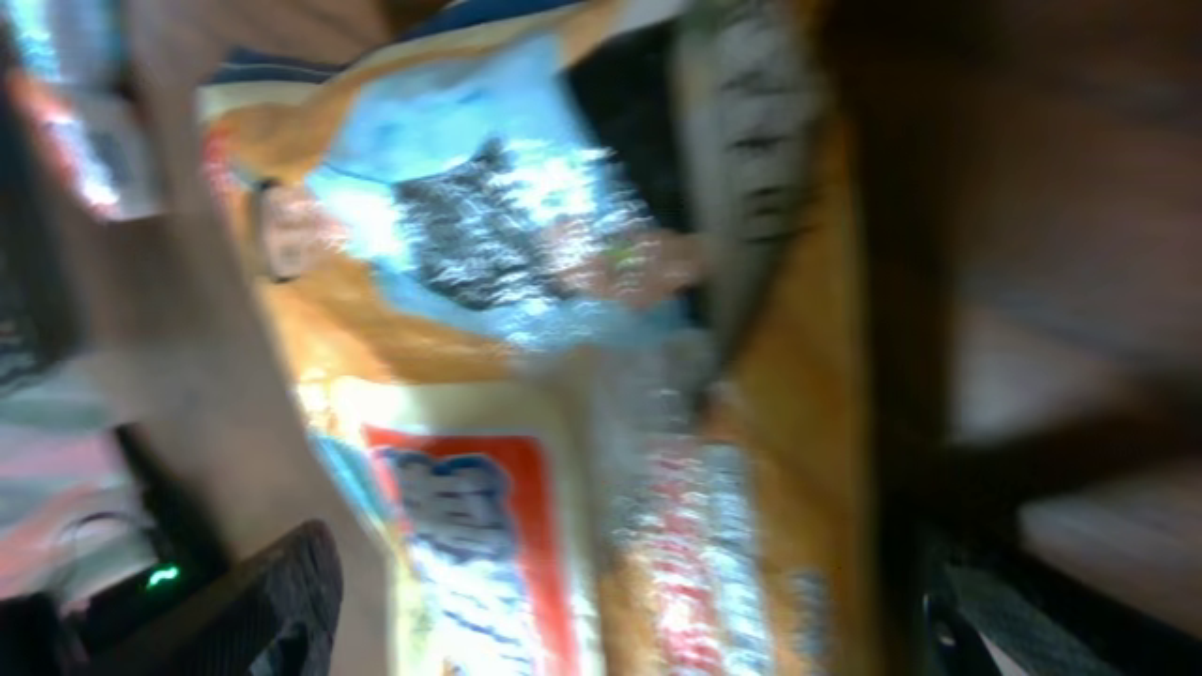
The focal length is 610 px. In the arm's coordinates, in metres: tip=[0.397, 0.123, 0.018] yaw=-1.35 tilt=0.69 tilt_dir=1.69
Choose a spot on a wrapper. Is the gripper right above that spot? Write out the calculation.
Wrapper: pixel (457, 179)
Spot straight below the gripper: (594, 558)
Error right in the image ≈ -0.014 m
Error up in the image ≈ 0.058 m
Image right, in the arm's axes = (cos(yaw), sin(yaw)) = (cos(-1.35), sin(-1.35)) = (0.219, -0.976)
Image up, in the arm's axes = (-sin(yaw), cos(yaw)) = (0.976, 0.219)
Move = error right · image right + error up · image up = -0.014 · (0.219, -0.976) + 0.058 · (0.976, 0.219) = (0.054, 0.026) m
New position = tip + move = (0.397, 0.123) + (0.054, 0.026) = (0.451, 0.149) m
Distance to move = √(0.054² + 0.026²) = 0.060 m
Lined up (within 0.02 m)? 0.060 ≥ 0.02, so no
